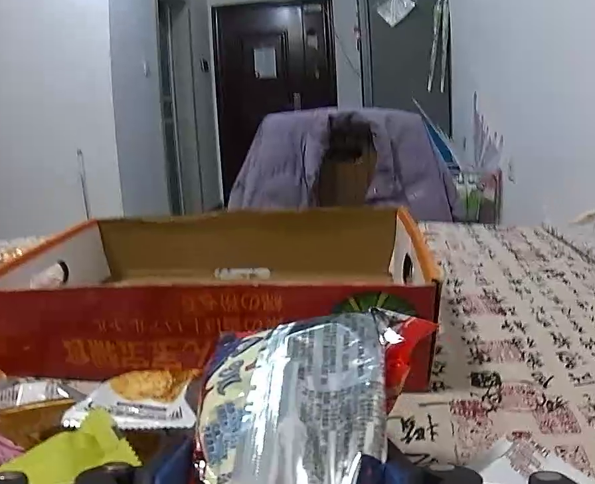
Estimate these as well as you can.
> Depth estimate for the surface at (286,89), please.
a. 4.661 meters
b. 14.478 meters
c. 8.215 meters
a
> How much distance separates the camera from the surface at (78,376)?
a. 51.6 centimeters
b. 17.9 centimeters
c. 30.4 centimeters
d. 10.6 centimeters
c
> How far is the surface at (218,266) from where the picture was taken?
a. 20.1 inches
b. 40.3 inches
a
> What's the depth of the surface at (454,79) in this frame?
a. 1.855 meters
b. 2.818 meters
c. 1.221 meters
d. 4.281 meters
b
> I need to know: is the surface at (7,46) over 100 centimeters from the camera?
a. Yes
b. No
a
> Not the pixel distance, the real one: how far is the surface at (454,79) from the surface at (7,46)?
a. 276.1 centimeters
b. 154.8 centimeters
a
